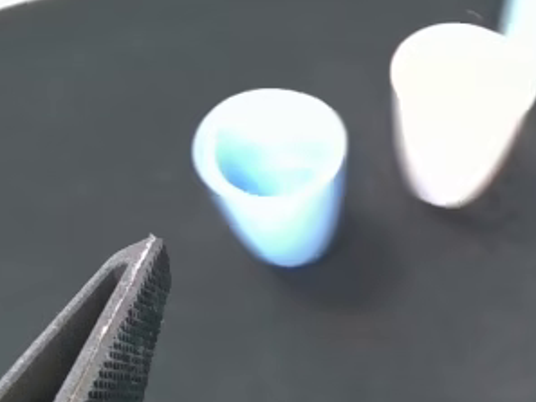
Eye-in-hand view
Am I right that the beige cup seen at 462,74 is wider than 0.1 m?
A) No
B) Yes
A
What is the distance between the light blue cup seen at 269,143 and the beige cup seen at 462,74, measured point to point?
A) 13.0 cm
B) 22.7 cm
A
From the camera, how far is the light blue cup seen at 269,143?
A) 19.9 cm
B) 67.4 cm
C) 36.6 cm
C
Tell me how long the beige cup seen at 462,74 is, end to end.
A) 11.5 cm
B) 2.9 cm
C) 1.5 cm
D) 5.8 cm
A
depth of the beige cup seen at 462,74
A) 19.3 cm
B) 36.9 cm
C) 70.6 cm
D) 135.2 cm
B
